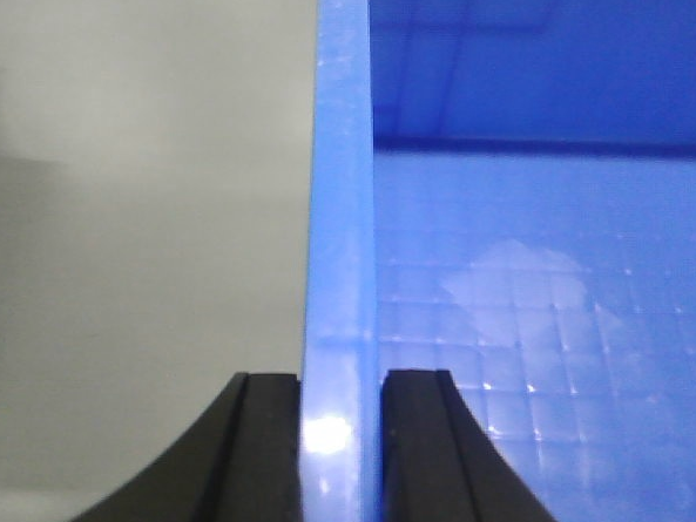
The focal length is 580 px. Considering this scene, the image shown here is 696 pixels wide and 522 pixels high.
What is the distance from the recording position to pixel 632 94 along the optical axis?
13.13 inches

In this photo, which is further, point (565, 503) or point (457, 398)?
point (565, 503)

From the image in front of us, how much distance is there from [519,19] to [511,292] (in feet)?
0.439

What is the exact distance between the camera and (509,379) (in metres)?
0.265

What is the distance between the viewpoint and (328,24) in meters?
0.194

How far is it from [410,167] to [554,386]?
5.89 inches

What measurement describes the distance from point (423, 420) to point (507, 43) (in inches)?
9.50

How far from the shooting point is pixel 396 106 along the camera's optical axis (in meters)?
0.331

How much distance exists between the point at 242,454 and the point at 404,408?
0.029 metres

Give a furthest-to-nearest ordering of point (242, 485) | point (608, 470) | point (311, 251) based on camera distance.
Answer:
1. point (608, 470)
2. point (311, 251)
3. point (242, 485)

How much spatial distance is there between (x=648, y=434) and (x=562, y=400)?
0.046 m

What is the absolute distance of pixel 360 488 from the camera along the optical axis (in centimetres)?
9.8

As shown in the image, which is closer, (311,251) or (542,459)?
(311,251)

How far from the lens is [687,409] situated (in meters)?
0.306

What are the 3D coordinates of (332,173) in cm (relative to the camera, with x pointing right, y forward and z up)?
(-0.4, 13.7, 2.1)

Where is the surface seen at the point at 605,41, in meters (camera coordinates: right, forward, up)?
(0.134, 0.306, 0.115)

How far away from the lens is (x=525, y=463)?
0.966ft

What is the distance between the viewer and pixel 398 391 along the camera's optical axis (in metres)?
0.106

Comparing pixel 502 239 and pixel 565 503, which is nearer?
pixel 565 503

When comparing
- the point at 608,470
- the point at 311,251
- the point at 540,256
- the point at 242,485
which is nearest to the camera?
the point at 242,485

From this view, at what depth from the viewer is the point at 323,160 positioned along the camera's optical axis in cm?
14.2

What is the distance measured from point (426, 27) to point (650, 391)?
0.212 metres

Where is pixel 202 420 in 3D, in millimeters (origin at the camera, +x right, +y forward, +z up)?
(-23, 92, -25)
